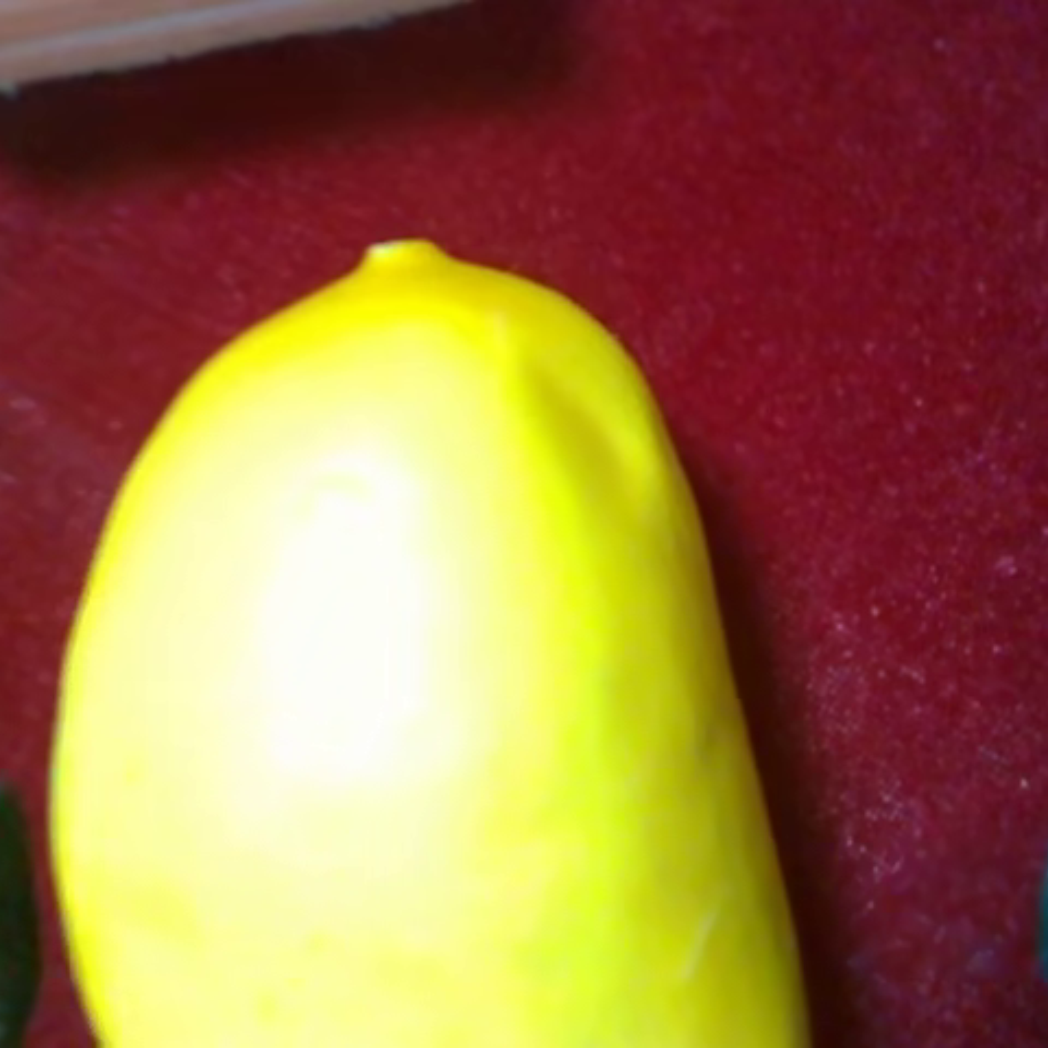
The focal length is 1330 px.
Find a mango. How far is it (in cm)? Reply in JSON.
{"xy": [424, 658], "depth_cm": 9.5}
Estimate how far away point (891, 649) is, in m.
0.15
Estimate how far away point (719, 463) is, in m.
0.15
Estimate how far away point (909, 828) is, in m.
0.15
